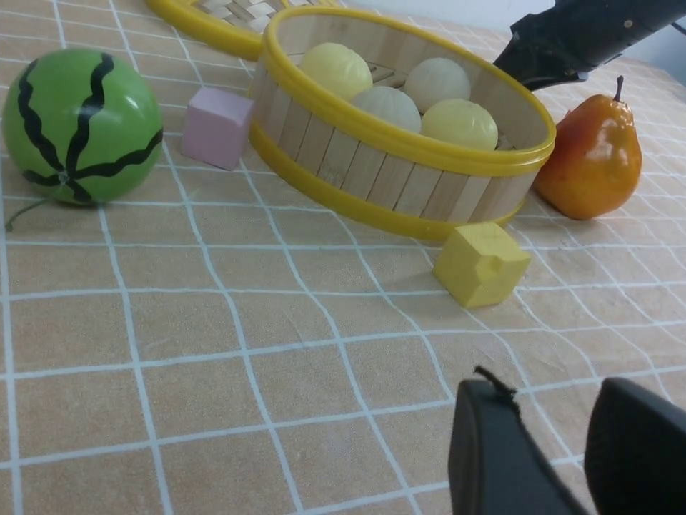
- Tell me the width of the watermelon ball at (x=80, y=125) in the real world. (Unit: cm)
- 7.2cm
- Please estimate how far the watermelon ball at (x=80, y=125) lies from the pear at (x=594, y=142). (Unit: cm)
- 36.2cm
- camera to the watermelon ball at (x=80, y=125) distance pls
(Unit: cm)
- 28.5cm
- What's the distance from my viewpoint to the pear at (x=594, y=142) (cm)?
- 46.9cm
